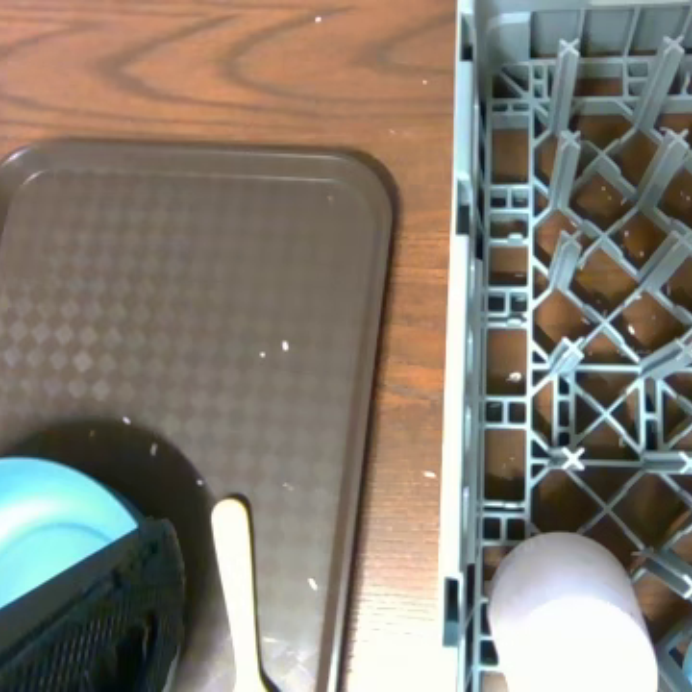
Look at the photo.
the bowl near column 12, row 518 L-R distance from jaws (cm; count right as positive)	-26.7
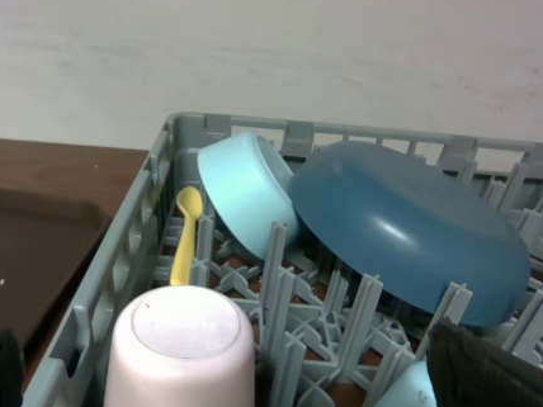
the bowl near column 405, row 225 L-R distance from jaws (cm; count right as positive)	+12.5
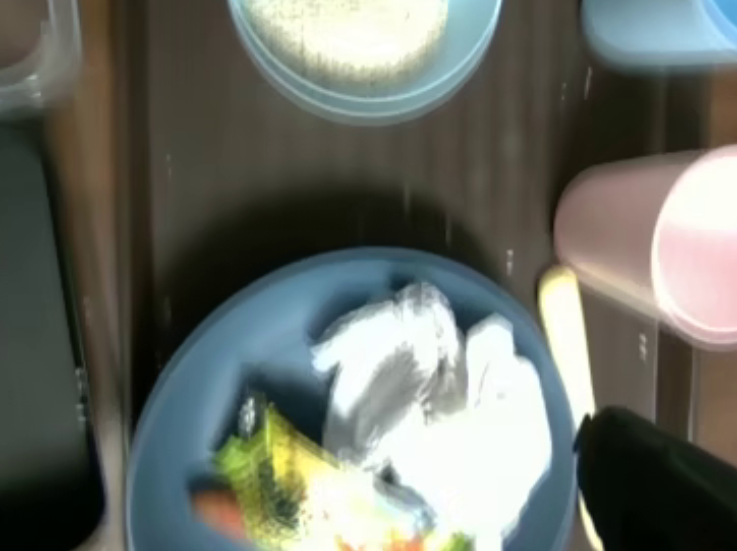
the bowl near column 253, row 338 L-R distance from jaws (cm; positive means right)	-0.9
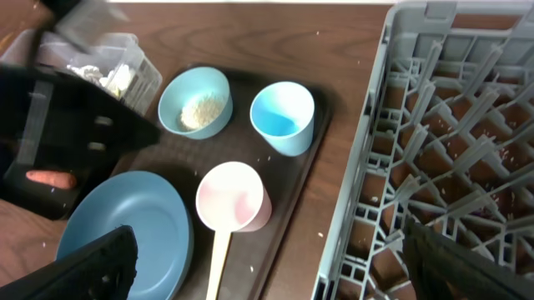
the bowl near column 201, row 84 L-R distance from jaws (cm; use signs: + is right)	-10.7
